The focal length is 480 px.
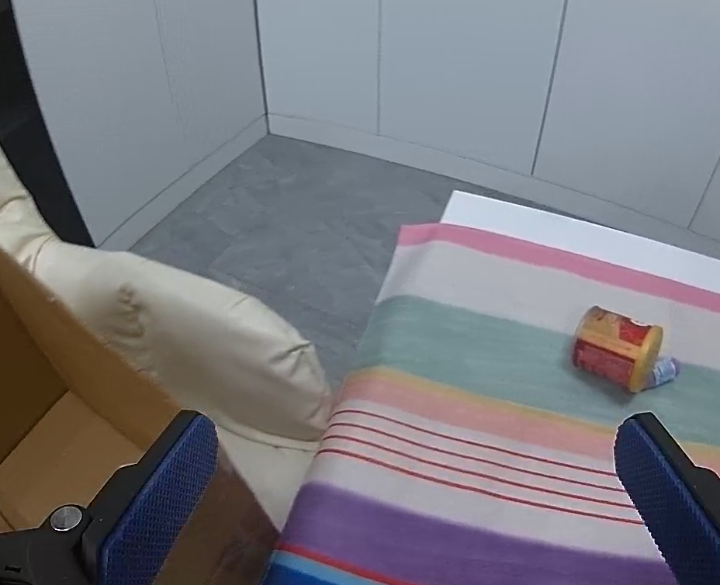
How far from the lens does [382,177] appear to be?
1.368 m

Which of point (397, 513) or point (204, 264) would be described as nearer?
point (397, 513)

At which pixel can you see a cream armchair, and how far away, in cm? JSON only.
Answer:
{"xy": [201, 346], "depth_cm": 35.4}

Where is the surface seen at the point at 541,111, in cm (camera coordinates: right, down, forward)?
(44.8, -45.8, 107.2)

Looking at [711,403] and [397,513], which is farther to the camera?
[711,403]

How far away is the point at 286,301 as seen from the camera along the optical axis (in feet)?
3.475

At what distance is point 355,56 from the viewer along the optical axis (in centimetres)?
122.1

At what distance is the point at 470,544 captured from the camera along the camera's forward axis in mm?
284

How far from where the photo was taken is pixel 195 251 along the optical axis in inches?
46.57

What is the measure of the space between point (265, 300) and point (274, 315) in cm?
72.3

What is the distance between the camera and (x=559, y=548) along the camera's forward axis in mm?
274

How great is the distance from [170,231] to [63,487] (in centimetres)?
100.3

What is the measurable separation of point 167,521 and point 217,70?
55.20 inches

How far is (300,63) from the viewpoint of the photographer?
4.352 feet

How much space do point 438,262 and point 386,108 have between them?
0.969m

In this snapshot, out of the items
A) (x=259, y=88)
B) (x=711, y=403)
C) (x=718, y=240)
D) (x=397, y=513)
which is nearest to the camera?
(x=397, y=513)

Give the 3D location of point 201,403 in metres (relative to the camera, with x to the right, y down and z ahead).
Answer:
(-0.142, 0.098, 0.399)

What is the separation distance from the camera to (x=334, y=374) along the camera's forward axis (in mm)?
930
